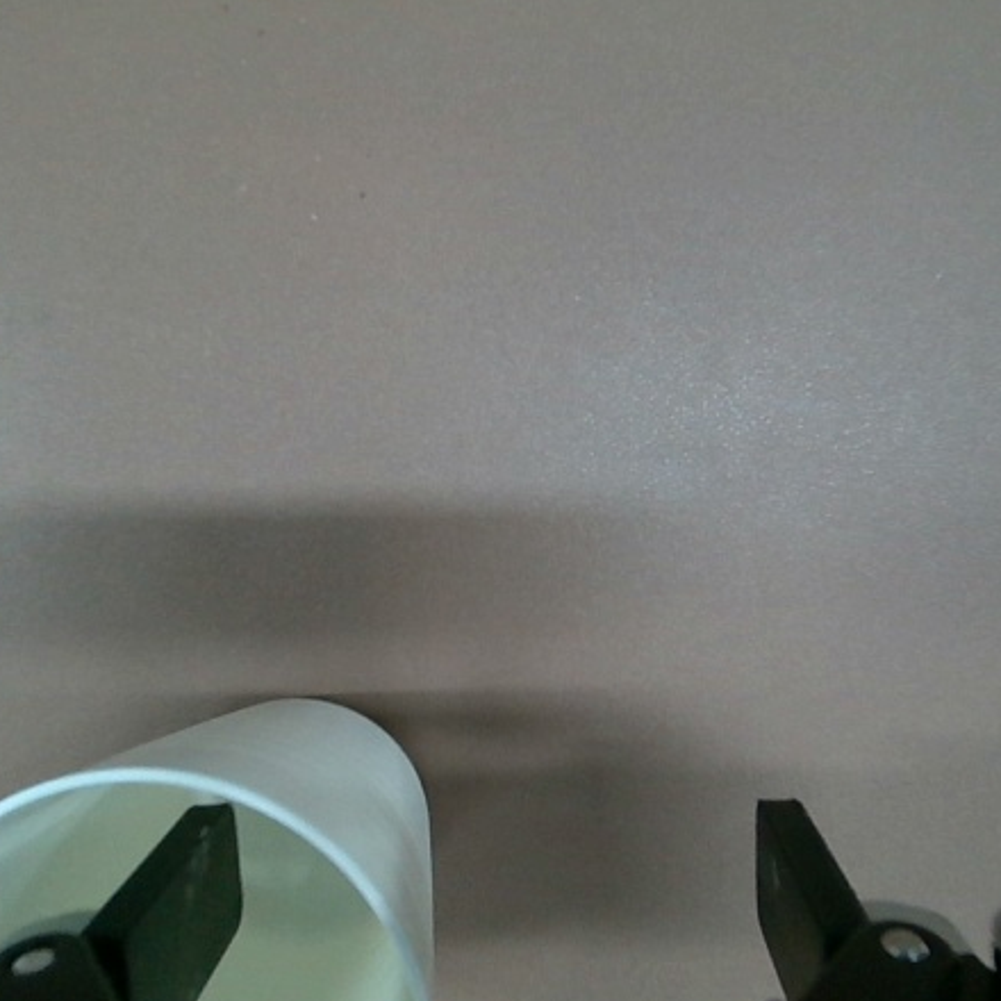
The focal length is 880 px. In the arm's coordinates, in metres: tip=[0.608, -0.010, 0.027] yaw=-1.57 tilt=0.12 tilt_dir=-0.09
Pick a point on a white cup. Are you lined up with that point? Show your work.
White cup: pixel (328, 956)
Going straight down, the gripper lands at: (502, 761)
Gap right in the image ≈ -0.039 m
Gap up in the image ≈ -0.042 m
Image right, in the arm's axes = (cos(yaw), sin(yaw)) = (cos(-1.57), sin(-1.57)) = (0.001, -1.000)
Image up, in the arm's axes = (-sin(yaw), cos(yaw)) = (1.000, 0.001)
Move = gap right × image right + gap up × image up = -0.039 × (0.001, -1.000) + (-0.042) × (1.000, 0.001) = (-0.042, 0.039) m
New position = tip + move = (0.608, -0.010) + (-0.042, 0.039) = (0.566, 0.029) m
Distance to move = √((-0.042)² + 0.039²) = 0.057 m
Lined up (within 0.02 m)? 0.057 ≥ 0.02, so no
